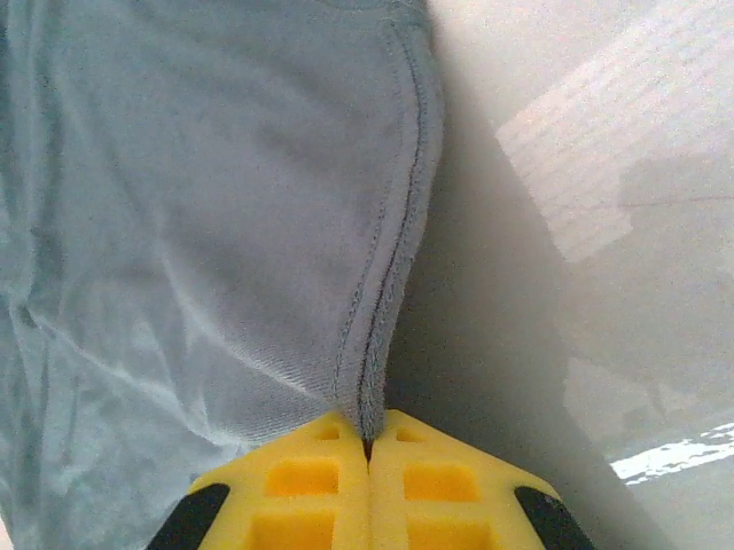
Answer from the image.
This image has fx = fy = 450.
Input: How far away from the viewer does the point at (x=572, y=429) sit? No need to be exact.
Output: 15 centimeters
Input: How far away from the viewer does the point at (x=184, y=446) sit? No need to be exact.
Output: 25 centimeters
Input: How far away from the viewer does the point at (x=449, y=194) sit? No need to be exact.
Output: 16 centimeters
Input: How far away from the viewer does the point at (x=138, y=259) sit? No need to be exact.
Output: 25 centimeters
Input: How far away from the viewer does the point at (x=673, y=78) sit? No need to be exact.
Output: 12 centimeters
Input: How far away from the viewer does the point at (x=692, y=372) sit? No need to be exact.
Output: 13 centimeters
